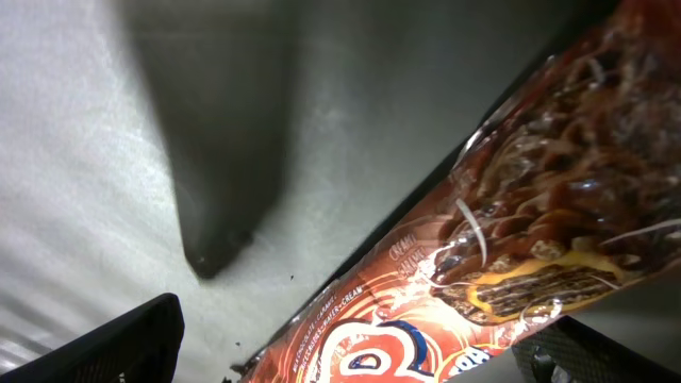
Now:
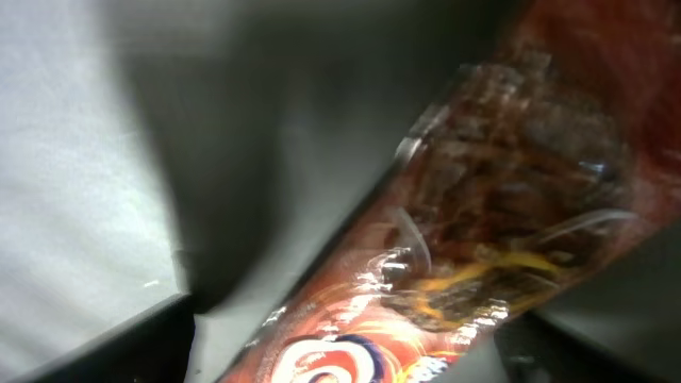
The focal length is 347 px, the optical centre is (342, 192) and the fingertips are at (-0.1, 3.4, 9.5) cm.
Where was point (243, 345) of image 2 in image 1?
[285, 321]
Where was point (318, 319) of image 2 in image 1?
[365, 304]
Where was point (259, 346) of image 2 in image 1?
[301, 324]
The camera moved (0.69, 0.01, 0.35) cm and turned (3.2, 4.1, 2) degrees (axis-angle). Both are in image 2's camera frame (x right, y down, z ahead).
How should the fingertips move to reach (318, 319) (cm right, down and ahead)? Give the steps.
Match in image 1: (365, 304)
Lens distortion: small
Corrected for the turn = (365, 304) rotated by (-3.2, -4.1, -2) degrees = (345, 325)
Parallax in x = 345 - 318 = 27 px
Pixels from centre = 345 - 342 = 3 px
Depth = (focal length × move right - pixels from centre × move ahead) / parallax = (347 × 0.69 - 3 × 0.35) / 27 = (239.43 - 1.05) / 27 = 238.38 / 27 = 8.8 cm
Right of the camera = (x - centre x) × depth / focal length = (318 - 342) × 8.8 / 347 = -0.6 cm
Down from the camera = (y - centre y) × depth / focal length = (319 - 192) × 8.8 / 347 = 3.2 cm
Offset = (right, down, depth) - fingertips = (-0.6, 3.2, 8.8) - (-0.1, 3.4, 9.5) = (-0.5, -0.2, -0.7) cm
Between the fingers? yes
